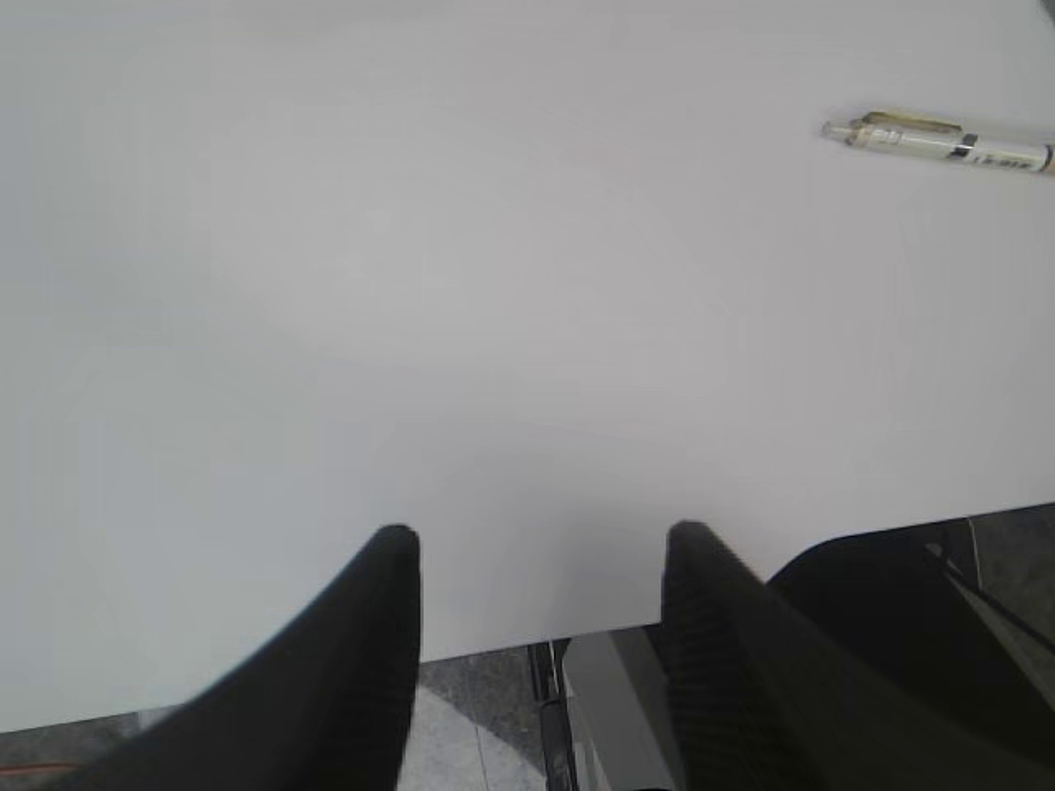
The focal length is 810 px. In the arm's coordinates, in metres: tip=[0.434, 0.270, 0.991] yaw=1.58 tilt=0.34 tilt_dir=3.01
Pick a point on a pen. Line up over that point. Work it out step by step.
Pen: at (892, 132)
Spot straight below the gripper: (510, 427)
Error right in the image ~ 0.158 m
Error up in the image ~ 0.126 m
Image right, in the arm's axes = (cos(yaw), sin(yaw)) = (cos(1.58), sin(1.58)) = (-0.009, 1.000)
Image up, in the arm's axes = (-sin(yaw), cos(yaw)) = (-1.000, -0.009)
Move = error right * image right + error up * image up = 0.158 * (-0.009, 1.000) + 0.126 * (-1.000, -0.009) = (-0.127, 0.157) m
New position = tip + move = (0.434, 0.270) + (-0.127, 0.157) = (0.307, 0.427) m
Length of the move = sqrt((-0.127)**2 + 0.157**2) = 0.202 m
Already lined up (within 0.02 m)? 0.202 >= 0.02, so no
